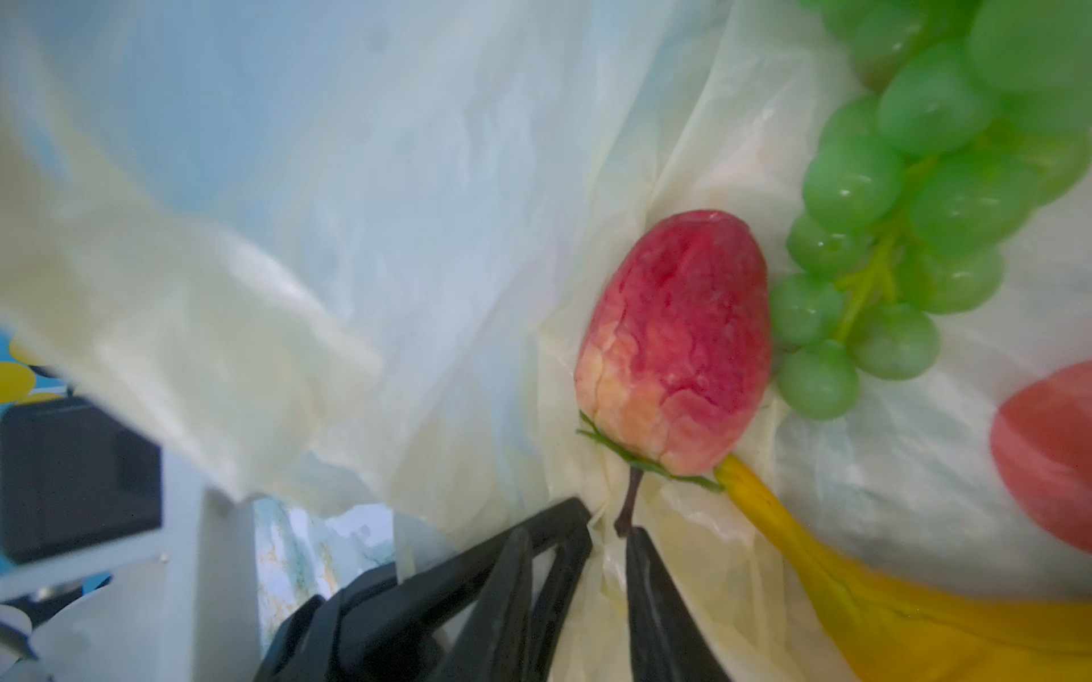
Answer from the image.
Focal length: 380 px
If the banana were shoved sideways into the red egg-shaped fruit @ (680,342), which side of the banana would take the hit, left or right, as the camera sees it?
left

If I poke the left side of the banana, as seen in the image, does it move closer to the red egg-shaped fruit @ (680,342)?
no

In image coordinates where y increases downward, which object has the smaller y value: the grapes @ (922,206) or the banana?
the grapes

